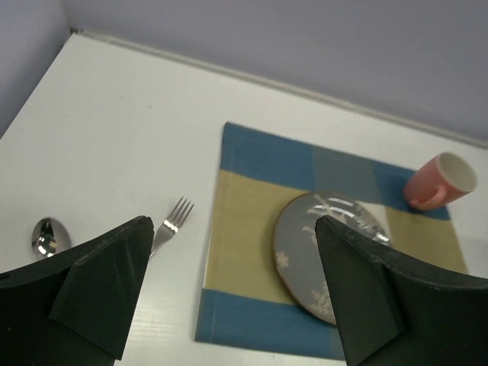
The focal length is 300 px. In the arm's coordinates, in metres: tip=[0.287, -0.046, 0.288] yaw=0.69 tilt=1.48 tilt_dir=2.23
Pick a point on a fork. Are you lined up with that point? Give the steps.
Fork: at (171, 223)
Spot straight below the gripper: (184, 318)
Gap right in the image ≈ -0.031 m
Gap up in the image ≈ 0.124 m
Image right, in the arm's axes = (cos(yaw), sin(yaw)) = (cos(0.69), sin(0.69)) = (0.771, 0.637)
Image up, in the arm's axes = (-sin(yaw), cos(yaw)) = (-0.637, 0.771)
Move = gap right · image right + gap up · image up = -0.031 · (0.771, 0.637) + 0.124 · (-0.637, 0.771) = (-0.103, 0.076) m
Target = tip + move = (0.287, -0.046) + (-0.103, 0.076) = (0.184, 0.030) m
Length of the move = √((-0.103)² + 0.076²) = 0.128 m
Lined up (within 0.02 m)? 0.128 ≥ 0.02, so no
